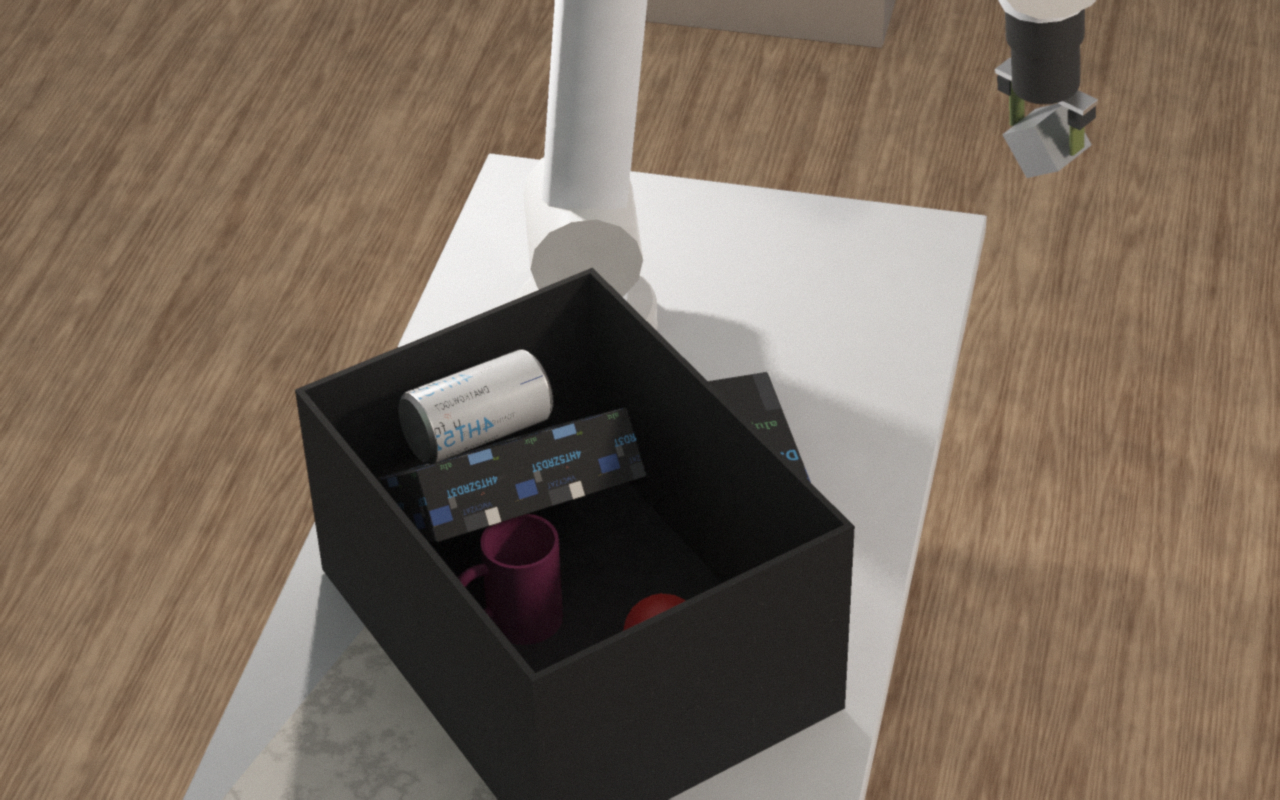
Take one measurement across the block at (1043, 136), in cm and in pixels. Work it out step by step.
Real size ≈ 6.2 cm
Opposite edges: (1028, 114), (1063, 166)
Apparent size = √((1063 - 1028)² + (166 - 114)²) = 63 px
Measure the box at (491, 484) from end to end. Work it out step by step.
Real size ≈ 21.4 cm
Opposite edges: (403, 511), (635, 441)
Apparent size = √((635 - 403)² + (511 - 441)²) = 242 px
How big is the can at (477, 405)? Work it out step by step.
Real size ≈ 13.2 cm
Opposite edges: (404, 433), (547, 380)
Apparent size = √((547 - 404)² + (433 - 380)²) = 153 px
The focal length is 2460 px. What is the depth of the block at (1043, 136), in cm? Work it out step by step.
Distance = focal length × real size / apparent size = 2460 × 6.2 / 63 = 242.1 cm
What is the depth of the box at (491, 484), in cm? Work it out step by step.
Distance = focal length × real size / apparent size = 2460 × 21.4 / 242 = 217.5 cm
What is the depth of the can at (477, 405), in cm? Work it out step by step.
Distance = focal length × real size / apparent size = 2460 × 13.2 / 153 = 212.2 cm
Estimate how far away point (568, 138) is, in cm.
230.6
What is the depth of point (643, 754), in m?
1.985
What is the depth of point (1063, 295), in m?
3.577
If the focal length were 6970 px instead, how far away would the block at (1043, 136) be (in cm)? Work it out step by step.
Distance = focal length × real size / apparent size = 6970 × 6.2 / 63 = 685.9 cm
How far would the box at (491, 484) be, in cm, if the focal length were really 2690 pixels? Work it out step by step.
Distance = focal length × real size / apparent size = 2690 × 21.4 / 242 = 237.9 cm
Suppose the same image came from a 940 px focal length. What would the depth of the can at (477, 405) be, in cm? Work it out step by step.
Distance = focal length × real size / apparent size = 940 × 13.2 / 153 = 81.1 cm
